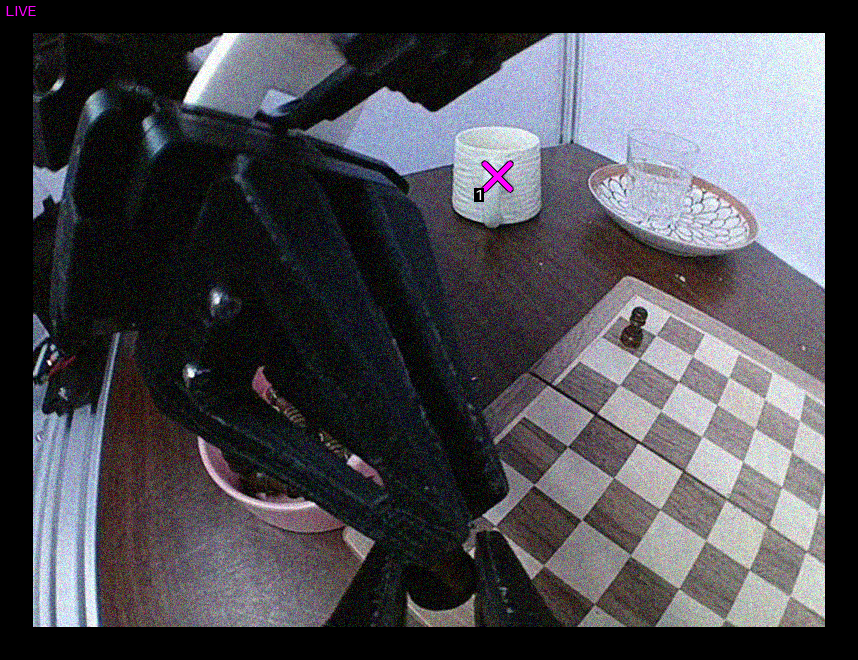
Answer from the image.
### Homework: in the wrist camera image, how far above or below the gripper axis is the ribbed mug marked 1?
It's 2.6 in up.

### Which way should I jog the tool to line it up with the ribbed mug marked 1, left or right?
It's right for the ribbed mug marked 1.

